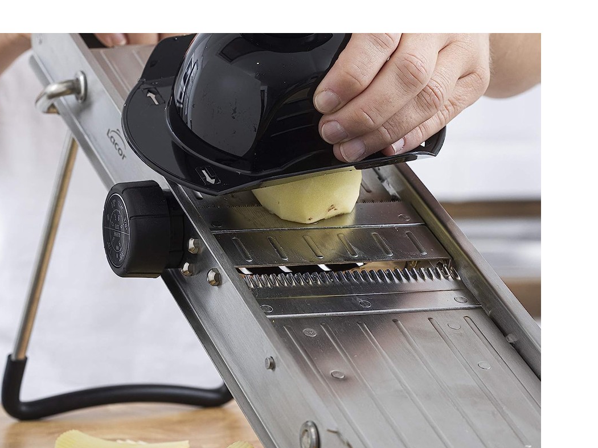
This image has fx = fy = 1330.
I want to know how far the spot at pixel (238,89) is from the potato near (311,196). No need to be exact. Reply in plain English.
Answer: Roughly 6 centimetres.
Please tell me the depth of the potato as seen from the camera. No need to be exact. Reply in plain English.
Answer: About 53 centimetres from the camera.
How far back from the lens is the spot at pixel (376,247)? No need to be exact. Reply in plain English.
Answer: Looks like 53 centimetres.
What depth would a depth sensor at the camera report for the spot at pixel (413,124)? No need to be exact. Reply in plain English.
Answer: It's roughly 52 centimetres from the lens.
For this image, determine the depth of the spot at pixel (238,89). No need to be exact. Reply in plain English.
Answer: 49 centimetres from the camera.
I'd like to know the distance between the spot at pixel (376,247) and the spot at pixel (413,124). No need to be exact. Reply in plain English.
Answer: approx 5 centimetres
Guess how far the spot at pixel (518,403) is from the lens. No need to be exact. Reply in plain English.
Answer: Looks like 49 centimetres.
